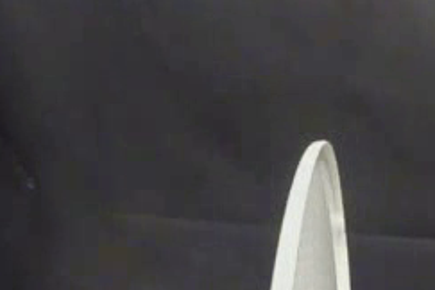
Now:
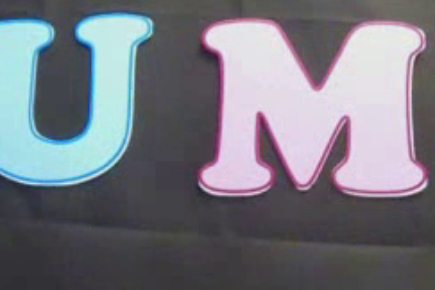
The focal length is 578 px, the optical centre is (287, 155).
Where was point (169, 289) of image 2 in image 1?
[292, 50]
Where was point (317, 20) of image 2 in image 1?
out of view
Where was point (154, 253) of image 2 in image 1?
[275, 7]
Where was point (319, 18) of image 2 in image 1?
out of view
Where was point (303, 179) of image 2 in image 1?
out of view
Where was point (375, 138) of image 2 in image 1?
out of view
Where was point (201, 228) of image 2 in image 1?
out of view
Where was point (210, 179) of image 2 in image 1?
out of view
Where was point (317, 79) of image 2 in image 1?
out of view
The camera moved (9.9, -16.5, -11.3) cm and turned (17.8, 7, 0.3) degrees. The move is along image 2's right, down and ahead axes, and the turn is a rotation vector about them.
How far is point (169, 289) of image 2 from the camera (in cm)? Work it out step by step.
Match in image 1: (292, 50)
Lens distortion: too large to triangulate
Depth ≈ 88.3 cm
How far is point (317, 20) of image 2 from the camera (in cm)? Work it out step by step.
Match in image 1: out of view, so can't triangulate
Depth ≈ 90.6 cm
